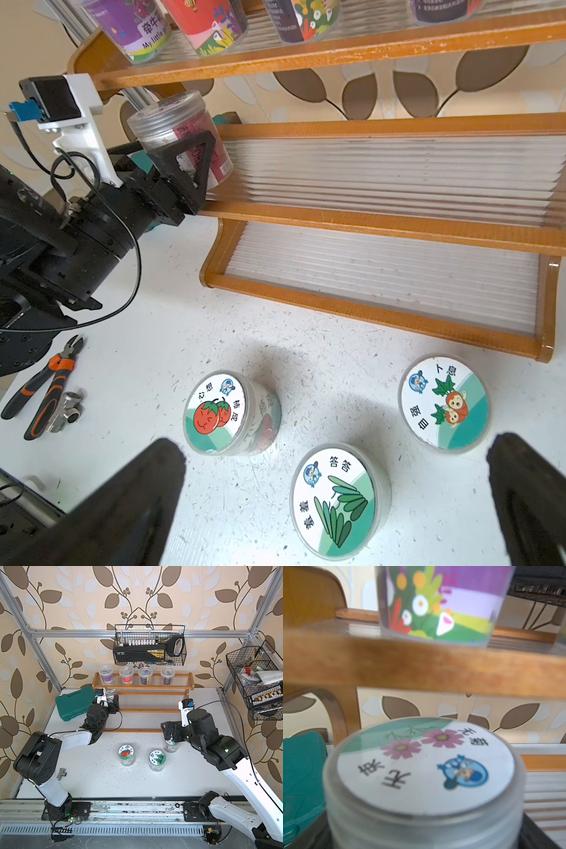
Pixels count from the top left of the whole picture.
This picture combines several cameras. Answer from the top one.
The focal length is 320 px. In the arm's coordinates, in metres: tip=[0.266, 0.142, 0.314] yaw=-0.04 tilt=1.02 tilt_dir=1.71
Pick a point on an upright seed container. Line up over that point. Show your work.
Upright seed container: at (173, 124)
Going straight down, the gripper lands at: (410, 473)
Error right in the picture ≈ -0.194 m
Error up in the picture ≈ 0.297 m
Picture right, in the arm's axes = (cos(yaw), sin(yaw)) = (cos(-0.04), sin(-0.04)) = (0.999, -0.040)
Picture up, in the arm's axes = (-sin(yaw), cos(yaw)) = (0.040, 0.999)
Move = error right × picture right + error up × picture up = -0.194 × (0.999, -0.040) + 0.297 × (0.040, 0.999) = (-0.182, 0.304) m
New position = tip + move = (0.266, 0.142) + (-0.182, 0.304) = (0.084, 0.446) m
Length of the move = √((-0.182)² + 0.304²) = 0.354 m
Already lined up (within 0.02 m)? 0.354 ≥ 0.02, so no
